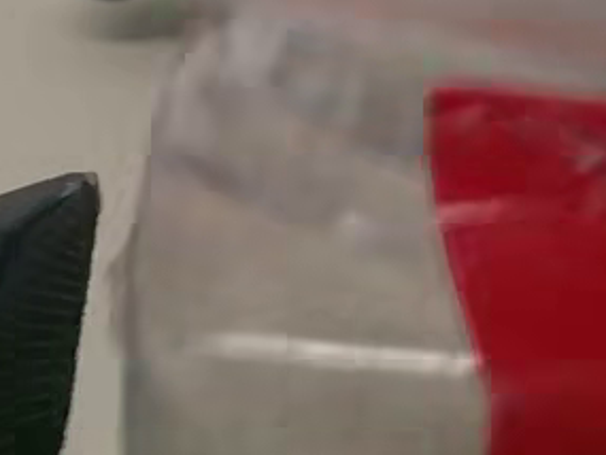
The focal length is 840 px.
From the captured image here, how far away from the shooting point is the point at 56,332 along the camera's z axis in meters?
0.084

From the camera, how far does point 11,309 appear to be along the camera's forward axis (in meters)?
0.074

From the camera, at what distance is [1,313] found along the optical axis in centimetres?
7.2

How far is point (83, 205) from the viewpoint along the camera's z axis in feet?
0.322

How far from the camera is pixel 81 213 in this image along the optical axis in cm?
9.7
